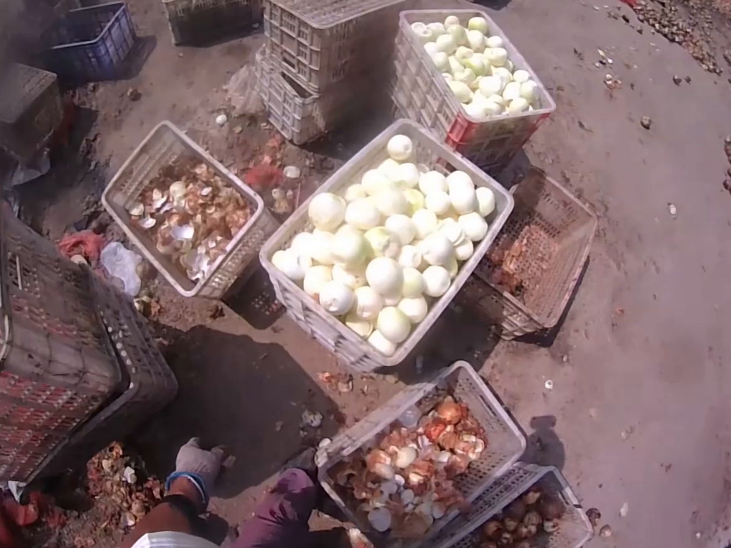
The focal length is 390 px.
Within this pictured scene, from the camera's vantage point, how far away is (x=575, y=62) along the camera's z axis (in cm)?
213.3

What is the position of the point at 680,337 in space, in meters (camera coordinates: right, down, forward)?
(1.616, 0.361, 1.498)

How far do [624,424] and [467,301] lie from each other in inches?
37.87

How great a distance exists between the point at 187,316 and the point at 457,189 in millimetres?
969

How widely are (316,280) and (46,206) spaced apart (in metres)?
1.387

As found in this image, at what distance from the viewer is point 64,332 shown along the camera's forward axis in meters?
0.505

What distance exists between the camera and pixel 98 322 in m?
0.631

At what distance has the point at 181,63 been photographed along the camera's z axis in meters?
1.543

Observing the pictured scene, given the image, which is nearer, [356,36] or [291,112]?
[356,36]

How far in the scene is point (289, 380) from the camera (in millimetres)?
1237

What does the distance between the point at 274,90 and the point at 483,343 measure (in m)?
1.200

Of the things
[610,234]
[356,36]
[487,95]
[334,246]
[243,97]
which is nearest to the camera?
[334,246]

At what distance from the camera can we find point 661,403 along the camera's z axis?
1.357 m

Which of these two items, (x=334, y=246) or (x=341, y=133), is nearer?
(x=334, y=246)

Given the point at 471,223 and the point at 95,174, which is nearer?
the point at 471,223

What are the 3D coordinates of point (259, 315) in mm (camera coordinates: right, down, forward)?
(-357, 141, 1267)

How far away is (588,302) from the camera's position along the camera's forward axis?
1.457 m

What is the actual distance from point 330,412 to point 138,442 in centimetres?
71.4

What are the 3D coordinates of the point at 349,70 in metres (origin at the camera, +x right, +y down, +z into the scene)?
(-0.067, -0.706, 1.224)

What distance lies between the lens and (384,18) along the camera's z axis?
1.095 metres

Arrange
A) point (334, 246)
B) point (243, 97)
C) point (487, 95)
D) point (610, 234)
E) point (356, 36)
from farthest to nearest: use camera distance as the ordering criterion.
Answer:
point (610, 234) > point (243, 97) > point (356, 36) > point (487, 95) > point (334, 246)

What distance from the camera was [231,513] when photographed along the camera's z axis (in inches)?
42.97

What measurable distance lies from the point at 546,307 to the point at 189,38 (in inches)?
78.98
